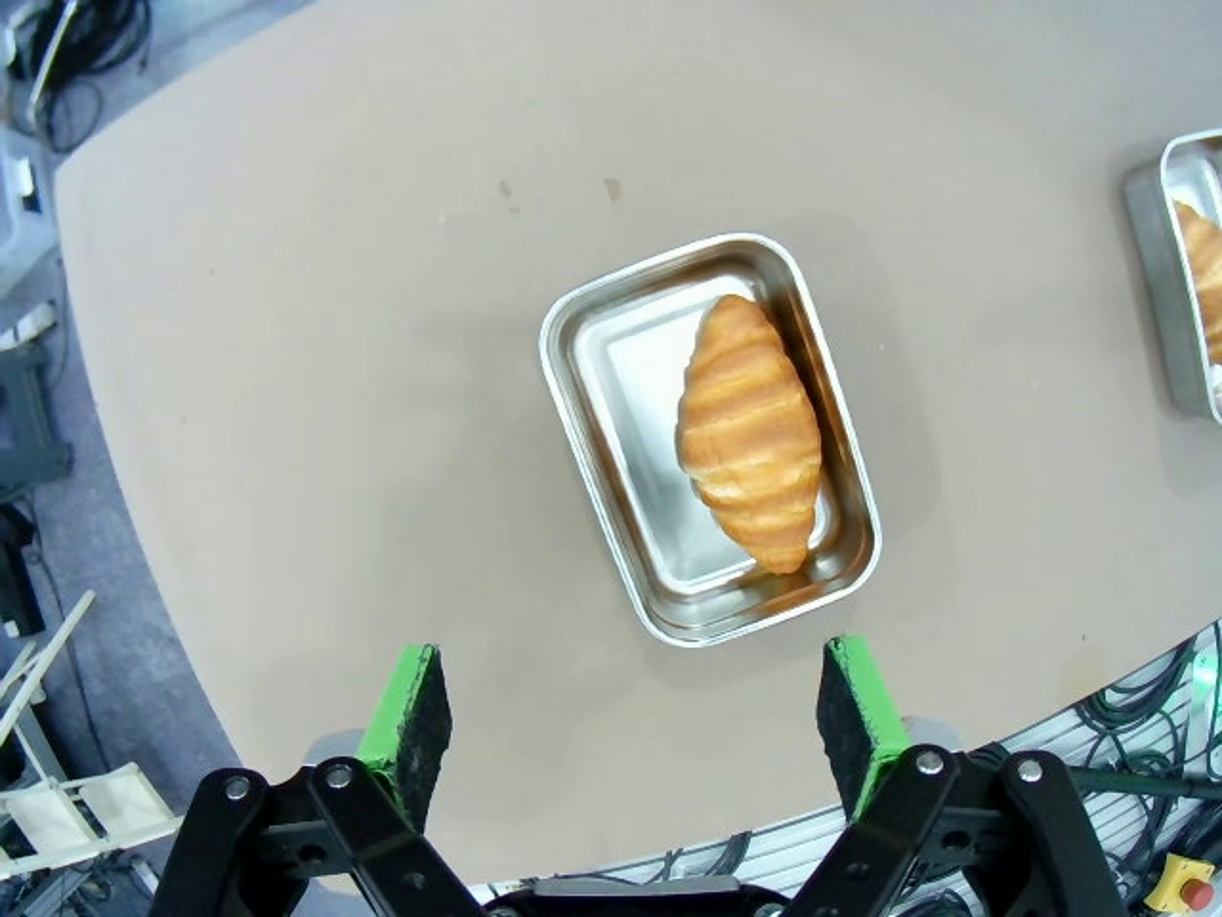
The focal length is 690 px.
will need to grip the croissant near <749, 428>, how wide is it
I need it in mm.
70 mm
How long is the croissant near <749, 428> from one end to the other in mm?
127 mm
